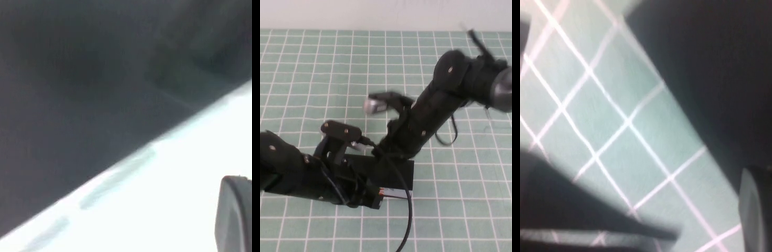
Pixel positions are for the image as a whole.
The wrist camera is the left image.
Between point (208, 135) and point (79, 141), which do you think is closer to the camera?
point (79, 141)

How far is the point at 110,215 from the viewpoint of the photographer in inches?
6.54

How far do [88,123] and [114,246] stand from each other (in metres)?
0.049

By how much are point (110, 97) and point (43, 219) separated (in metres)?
0.056

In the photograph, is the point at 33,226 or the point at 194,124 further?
the point at 194,124

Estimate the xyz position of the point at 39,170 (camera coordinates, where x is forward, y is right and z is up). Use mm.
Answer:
(155, -32, -17)

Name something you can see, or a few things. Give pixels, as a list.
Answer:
- glasses case [16,128]

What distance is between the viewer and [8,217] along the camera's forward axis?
0.483 ft

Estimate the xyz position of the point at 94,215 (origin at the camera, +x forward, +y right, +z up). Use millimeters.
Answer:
(163, -12, -35)

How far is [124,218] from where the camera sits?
169 millimetres

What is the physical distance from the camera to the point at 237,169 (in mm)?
199

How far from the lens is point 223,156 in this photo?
196 millimetres

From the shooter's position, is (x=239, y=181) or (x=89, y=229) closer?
(x=239, y=181)

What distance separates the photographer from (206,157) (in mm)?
192

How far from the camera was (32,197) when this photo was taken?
0.499 ft

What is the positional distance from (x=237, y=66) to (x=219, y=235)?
0.148 ft

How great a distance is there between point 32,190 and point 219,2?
0.093 meters

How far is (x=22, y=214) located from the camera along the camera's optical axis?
150mm
